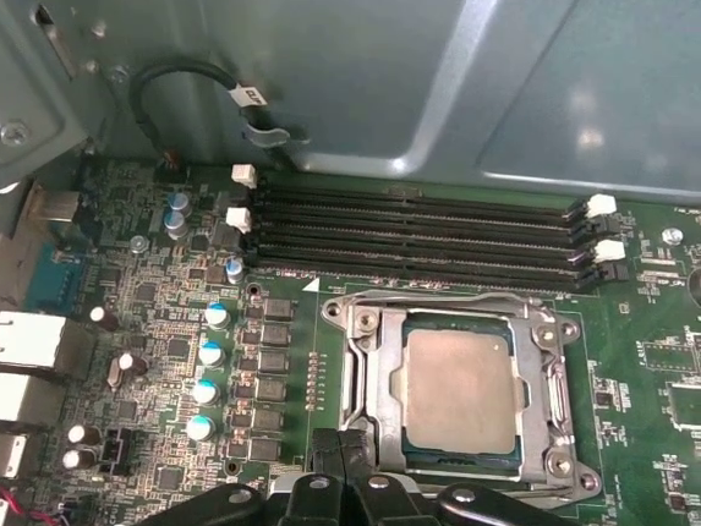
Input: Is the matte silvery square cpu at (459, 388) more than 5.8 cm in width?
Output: No.
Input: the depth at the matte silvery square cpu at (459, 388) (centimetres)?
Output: 17.5 cm or so.
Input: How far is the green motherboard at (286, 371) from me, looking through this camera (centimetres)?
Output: Approximately 18.2 cm.
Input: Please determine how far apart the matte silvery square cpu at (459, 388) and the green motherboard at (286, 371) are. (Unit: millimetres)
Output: It comes to 63 mm.
